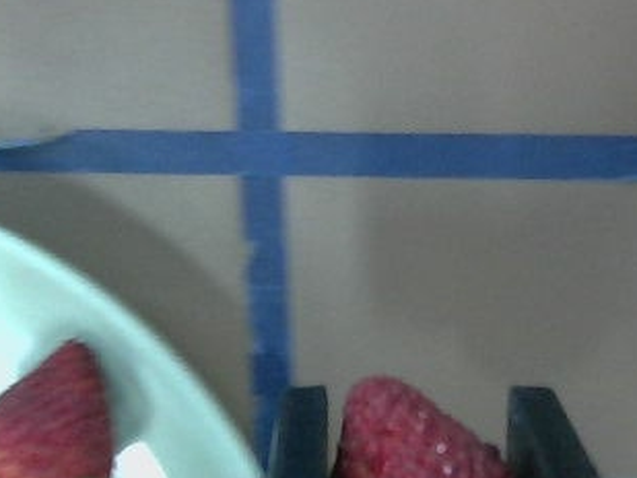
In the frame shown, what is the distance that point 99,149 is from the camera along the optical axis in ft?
0.690

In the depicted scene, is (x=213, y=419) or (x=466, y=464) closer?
(x=466, y=464)

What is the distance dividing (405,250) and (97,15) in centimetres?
8.2

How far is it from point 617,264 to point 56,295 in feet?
0.386

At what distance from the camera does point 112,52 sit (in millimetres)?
205

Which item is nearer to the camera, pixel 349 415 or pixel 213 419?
pixel 349 415

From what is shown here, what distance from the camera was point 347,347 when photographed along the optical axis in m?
0.215

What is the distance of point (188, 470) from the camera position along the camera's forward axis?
0.687ft

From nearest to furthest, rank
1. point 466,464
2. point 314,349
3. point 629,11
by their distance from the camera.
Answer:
point 466,464 → point 629,11 → point 314,349

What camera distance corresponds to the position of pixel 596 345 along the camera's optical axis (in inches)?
8.23

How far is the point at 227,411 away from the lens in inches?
8.73

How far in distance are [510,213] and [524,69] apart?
31 millimetres

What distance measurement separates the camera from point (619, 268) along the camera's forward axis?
0.670ft

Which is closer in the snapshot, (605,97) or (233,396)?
(605,97)

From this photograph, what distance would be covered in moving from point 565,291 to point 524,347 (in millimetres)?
15

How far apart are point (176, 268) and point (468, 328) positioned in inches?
2.59

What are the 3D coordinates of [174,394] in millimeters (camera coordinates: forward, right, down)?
(199, -29, 32)

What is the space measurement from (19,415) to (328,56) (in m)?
0.097

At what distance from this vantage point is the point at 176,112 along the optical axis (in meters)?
0.206

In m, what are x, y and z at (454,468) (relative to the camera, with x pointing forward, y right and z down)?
(0.143, 0.020, 0.034)

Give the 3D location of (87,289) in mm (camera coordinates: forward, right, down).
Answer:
(193, -46, 10)

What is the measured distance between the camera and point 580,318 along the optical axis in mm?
208

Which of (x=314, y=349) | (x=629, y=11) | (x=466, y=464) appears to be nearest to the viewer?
(x=466, y=464)
